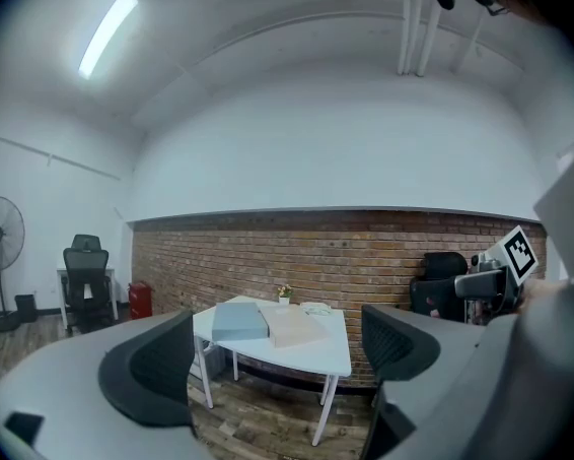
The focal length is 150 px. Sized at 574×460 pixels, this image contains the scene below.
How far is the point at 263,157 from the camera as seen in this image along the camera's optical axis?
1.128 meters

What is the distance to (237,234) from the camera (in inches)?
49.93

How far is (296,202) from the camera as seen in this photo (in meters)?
1.003

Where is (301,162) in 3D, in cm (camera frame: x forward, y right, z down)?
(103.1, 10.5, -47.3)

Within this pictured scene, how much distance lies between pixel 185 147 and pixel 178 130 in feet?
1.584

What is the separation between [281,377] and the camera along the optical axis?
0.982 m

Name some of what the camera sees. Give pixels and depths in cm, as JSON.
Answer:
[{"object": "blue-grey folder", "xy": [238, 320], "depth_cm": 63.0}, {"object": "tan folder", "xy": [293, 326], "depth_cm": 61.0}]

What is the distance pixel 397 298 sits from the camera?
2.809 ft

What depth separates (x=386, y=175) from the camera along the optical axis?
0.864 metres

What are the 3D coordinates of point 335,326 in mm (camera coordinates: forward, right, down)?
(711, 259, 510)

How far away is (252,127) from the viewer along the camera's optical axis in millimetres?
1213

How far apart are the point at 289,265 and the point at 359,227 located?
56.4 cm

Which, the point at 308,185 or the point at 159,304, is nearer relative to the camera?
the point at 308,185

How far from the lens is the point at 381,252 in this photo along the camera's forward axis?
936 mm

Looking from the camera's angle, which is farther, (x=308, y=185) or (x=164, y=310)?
(x=164, y=310)

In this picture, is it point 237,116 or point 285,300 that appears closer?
point 285,300

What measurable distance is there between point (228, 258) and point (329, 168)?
1068 mm

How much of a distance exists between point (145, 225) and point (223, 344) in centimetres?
230.6
